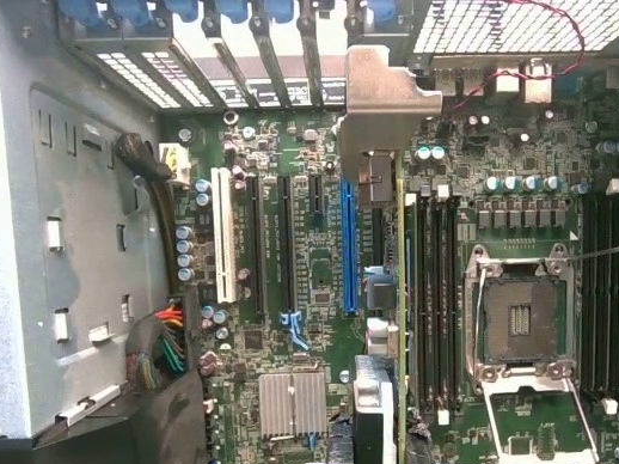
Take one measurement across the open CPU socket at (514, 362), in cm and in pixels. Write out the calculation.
True size ≈ 7.7 cm
Edge pixels: (466, 368), (574, 355)
Apparent size = √((574 - 466)² + (368 - 355)²) = 109 px
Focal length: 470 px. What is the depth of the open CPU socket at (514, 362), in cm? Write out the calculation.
Distance = focal length · true size / apparent size = 470 · 7.7 / 109 = 33.2 cm
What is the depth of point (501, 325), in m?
0.32
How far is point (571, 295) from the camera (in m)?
0.32
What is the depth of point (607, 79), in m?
0.29
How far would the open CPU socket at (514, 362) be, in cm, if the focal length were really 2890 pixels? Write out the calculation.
Distance = focal length · true size / apparent size = 2890 · 7.7 / 109 = 204.2 cm
